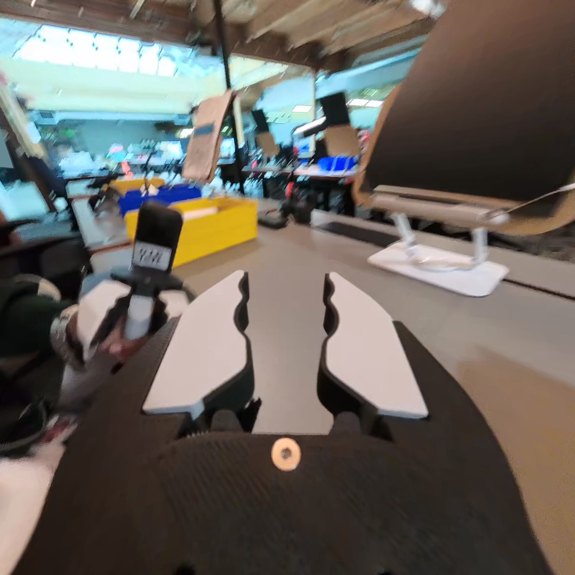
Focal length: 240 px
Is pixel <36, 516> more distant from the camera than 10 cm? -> Yep
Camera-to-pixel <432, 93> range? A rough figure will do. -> Roughly 41 cm from the viewpoint.
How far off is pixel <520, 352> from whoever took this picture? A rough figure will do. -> Depth: 30 cm.
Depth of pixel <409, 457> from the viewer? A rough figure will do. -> Somewhere near 5 cm.
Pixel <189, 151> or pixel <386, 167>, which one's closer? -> Pixel <386, 167> is closest.
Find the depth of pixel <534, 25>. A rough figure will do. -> Somewhere near 33 cm.
